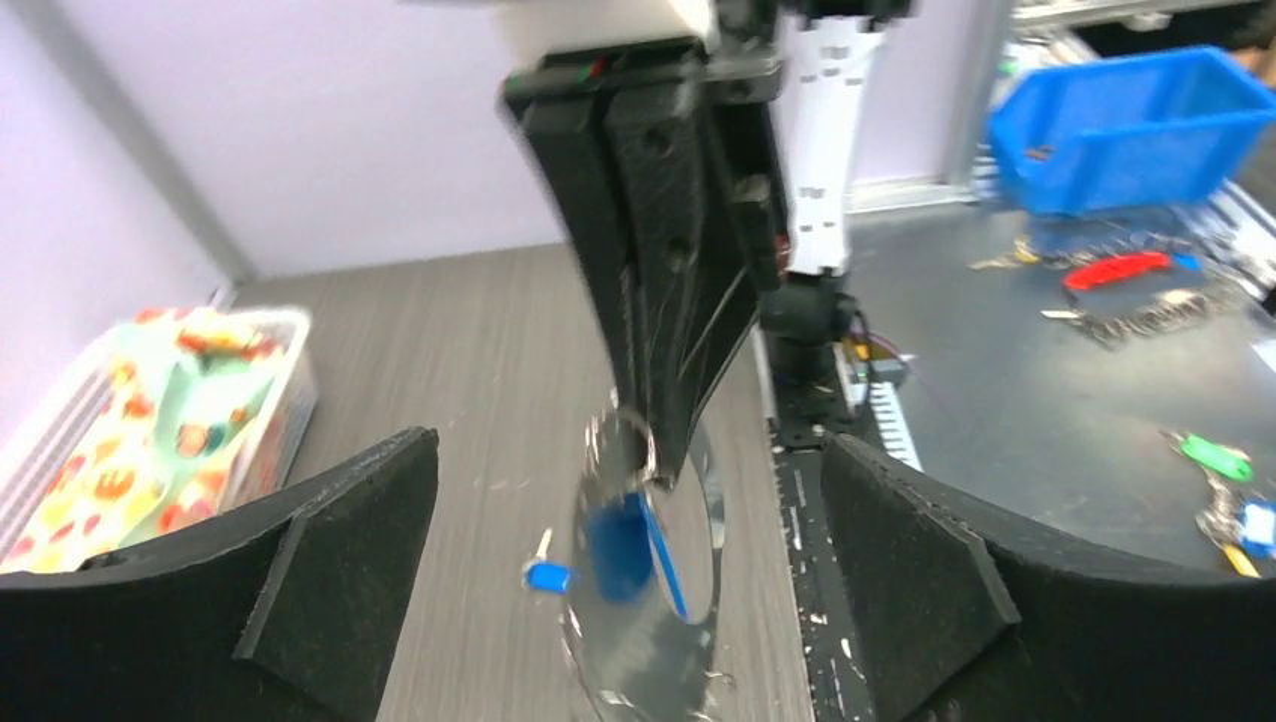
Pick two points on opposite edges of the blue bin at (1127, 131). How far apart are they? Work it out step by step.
Real size ≈ 18.3 cm
Edge pixels: (1123, 57), (1144, 204)
Apparent size = sqrt((1144 - 1123)^2 + (204 - 57)^2) = 148 px
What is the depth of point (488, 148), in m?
0.822
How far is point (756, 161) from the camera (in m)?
0.200
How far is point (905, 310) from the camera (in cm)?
71.3
